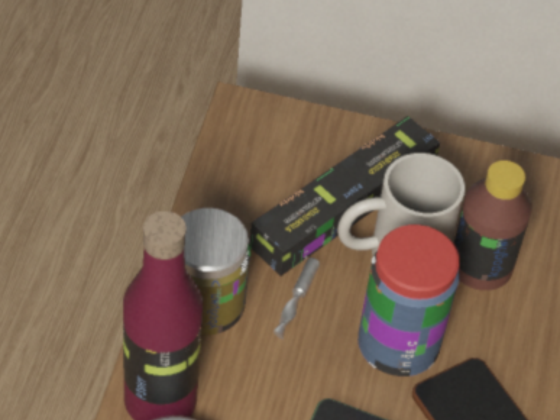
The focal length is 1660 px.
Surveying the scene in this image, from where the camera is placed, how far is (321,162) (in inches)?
59.69

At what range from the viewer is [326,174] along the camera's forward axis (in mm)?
1461

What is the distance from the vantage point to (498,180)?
4.449 ft

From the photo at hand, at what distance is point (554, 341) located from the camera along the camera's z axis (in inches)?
55.72

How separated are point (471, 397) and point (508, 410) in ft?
0.104

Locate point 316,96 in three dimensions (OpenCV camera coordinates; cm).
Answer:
(3.8, -12.1, 176.3)

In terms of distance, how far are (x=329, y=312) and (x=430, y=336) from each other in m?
0.113

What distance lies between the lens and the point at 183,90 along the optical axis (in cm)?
269.2

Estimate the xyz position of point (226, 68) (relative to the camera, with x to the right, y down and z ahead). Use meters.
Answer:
(-0.088, -0.233, 2.728)

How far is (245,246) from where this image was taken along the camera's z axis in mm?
1334

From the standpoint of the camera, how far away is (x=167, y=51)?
107.97 inches

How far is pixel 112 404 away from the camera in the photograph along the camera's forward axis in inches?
53.02

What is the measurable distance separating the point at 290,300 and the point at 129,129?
1.267m

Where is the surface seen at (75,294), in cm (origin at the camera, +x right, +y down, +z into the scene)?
(-30.0, 12.5, 243.5)

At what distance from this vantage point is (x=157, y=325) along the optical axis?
122.1cm
